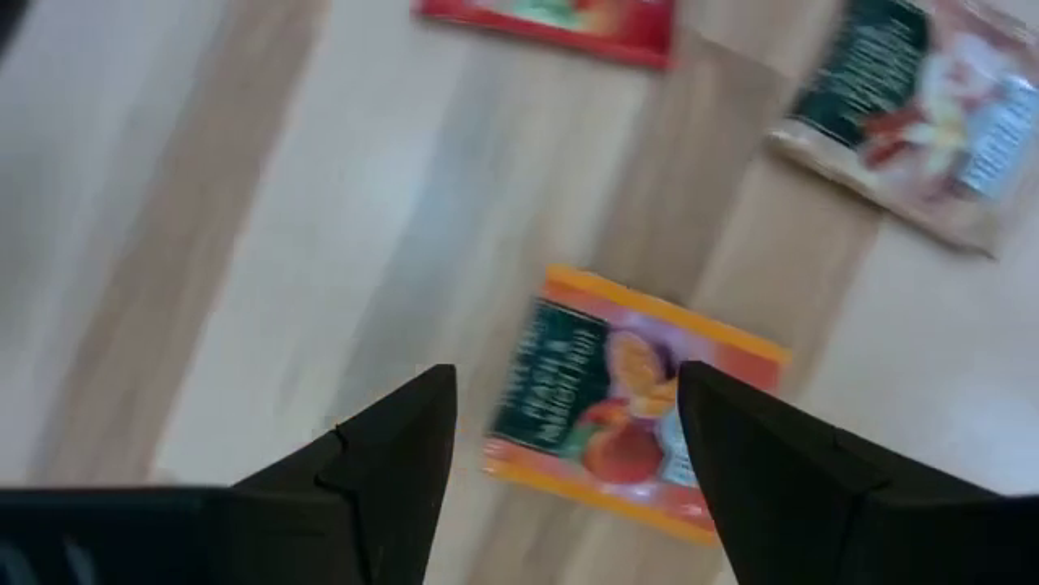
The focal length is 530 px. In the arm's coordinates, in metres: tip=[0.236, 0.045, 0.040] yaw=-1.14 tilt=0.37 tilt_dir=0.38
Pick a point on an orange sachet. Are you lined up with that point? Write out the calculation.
Orange sachet: pixel (630, 400)
Spot straight below the gripper: (554, 364)
Gap right in the image: about 0.024 m
Gap up in the image: about -0.011 m
Image right, in the arm's axes = (cos(yaw), sin(yaw)) = (cos(-1.14), sin(-1.14)) = (0.418, -0.909)
Image up, in the arm's axes = (-sin(yaw), cos(yaw)) = (0.909, 0.418)
Move = gap right * image right + gap up * image up = 0.024 * (0.418, -0.909) + (-0.011) * (0.909, 0.418) = (0.000, -0.026) m
Target = tip + move = (0.236, 0.045) + (0.000, -0.026) = (0.236, 0.019) m
Distance to move = sqrt(0.000^2 + (-0.026)^2) = 0.026 m
Lined up (within 0.02 m)? 0.026 >= 0.02, so no
